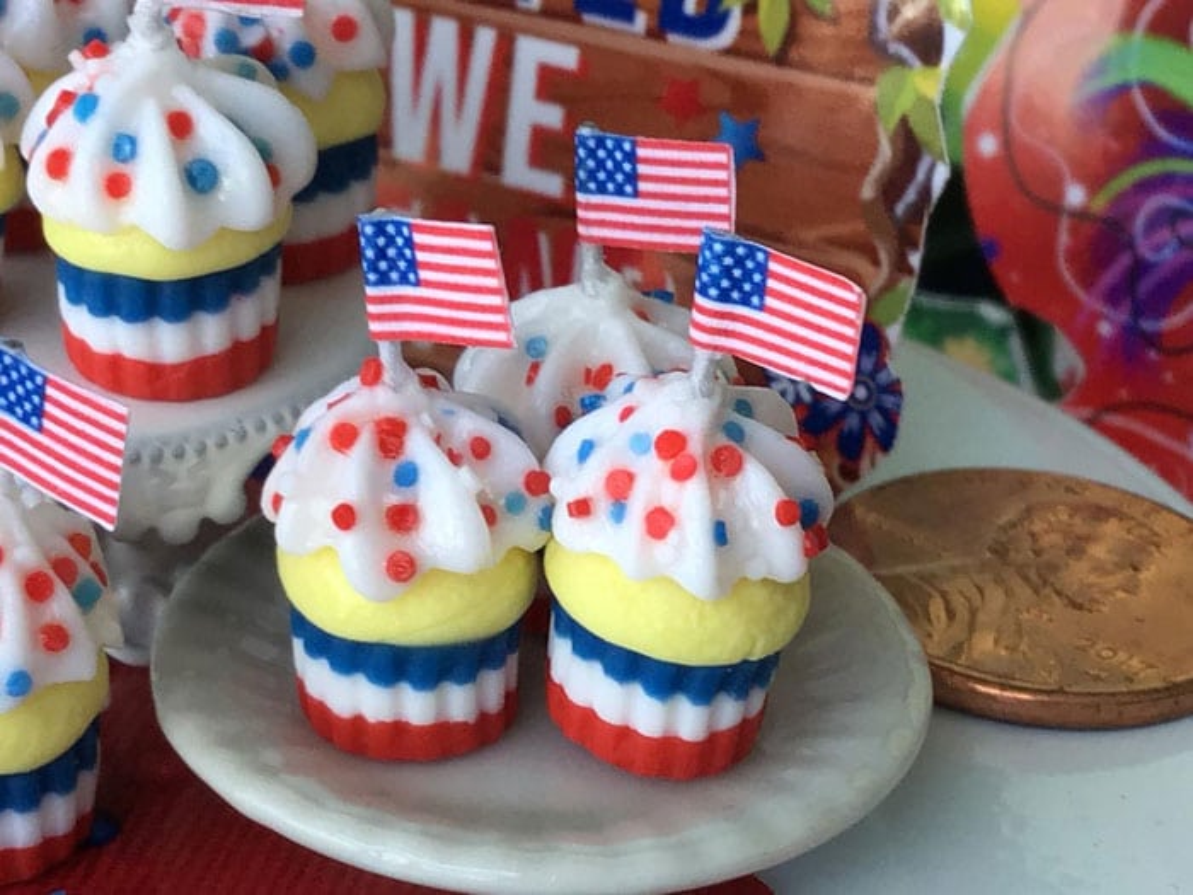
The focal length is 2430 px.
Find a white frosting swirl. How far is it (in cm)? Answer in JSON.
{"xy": [164, 145], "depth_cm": 10.0}
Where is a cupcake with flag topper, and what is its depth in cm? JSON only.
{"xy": [692, 525], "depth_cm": 9.5}
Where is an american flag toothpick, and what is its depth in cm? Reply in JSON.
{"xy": [778, 312], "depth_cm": 9.3}
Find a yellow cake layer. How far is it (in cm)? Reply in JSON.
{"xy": [677, 612], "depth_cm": 9.6}
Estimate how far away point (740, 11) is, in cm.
13.3
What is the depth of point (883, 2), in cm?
12.9
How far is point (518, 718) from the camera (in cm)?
10.6
